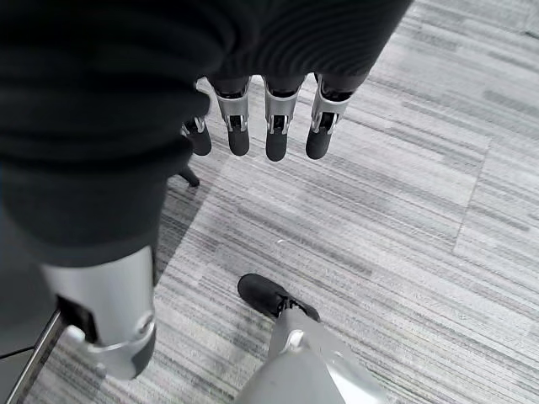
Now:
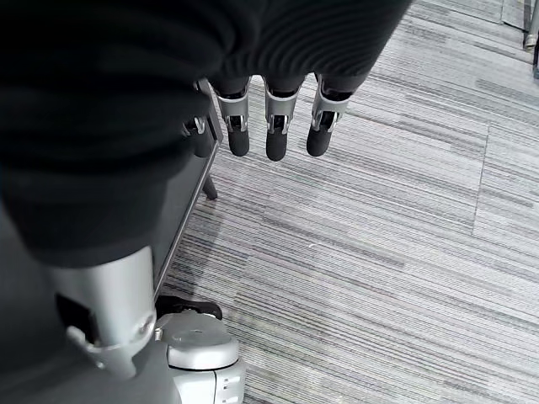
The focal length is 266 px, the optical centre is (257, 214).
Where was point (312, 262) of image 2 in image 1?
[278, 257]
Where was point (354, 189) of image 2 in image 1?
[332, 191]
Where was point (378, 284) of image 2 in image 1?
[341, 288]
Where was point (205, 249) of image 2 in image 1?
[180, 231]
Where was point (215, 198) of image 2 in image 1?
[196, 185]
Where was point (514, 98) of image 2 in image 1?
[526, 113]
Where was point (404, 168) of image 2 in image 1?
[388, 176]
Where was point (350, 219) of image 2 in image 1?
[324, 220]
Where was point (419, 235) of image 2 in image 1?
[393, 245]
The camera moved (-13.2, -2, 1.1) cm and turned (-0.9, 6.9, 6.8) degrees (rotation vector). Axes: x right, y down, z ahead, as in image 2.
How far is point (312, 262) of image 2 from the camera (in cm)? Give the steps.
In image 1: (278, 257)
Lens distortion: small
Without the rotation = (278, 257) rotated by (0.9, -6.9, -6.8) degrees = (251, 252)
Shift in x = 251 − 312 = -61 px
Pixels from centre = 251 − 257 = -6 px
Depth = (focal length × move right − pixels from centre × move ahead) / shift = (266 × (-13.2) − (-6) × 1.1) / (-61) = (-3511.2 − (-6.6)) / (-61) = -3504.6 / (-61) = 57.5 cm
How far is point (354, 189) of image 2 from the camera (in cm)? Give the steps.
In image 1: (332, 191)
Lens distortion: small
Without the rotation = (332, 191) rotated by (0.9, -6.9, -6.8) degrees = (295, 181)
Shift in x = 295 − 354 = -59 px
Pixels from centre = 295 − 257 = 38 px
Depth = (focal length × move right − pixels from centre × move ahead) / shift = (266 × (-13.2) − 38 × 1.1) / (-59) = (-3511.2 − 41.8) / (-59) = -3553 / (-59) = 60.2 cm
